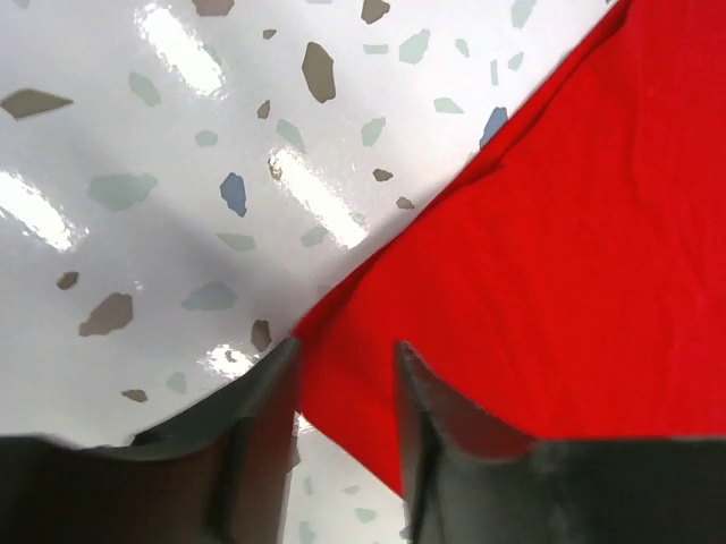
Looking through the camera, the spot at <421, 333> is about 21 cm away.
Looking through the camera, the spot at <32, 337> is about 15 cm away.
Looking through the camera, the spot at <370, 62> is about 17 cm away.
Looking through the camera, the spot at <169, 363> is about 17 cm away.
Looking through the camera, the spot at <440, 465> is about 6 cm away.
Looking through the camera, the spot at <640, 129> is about 23 cm away.
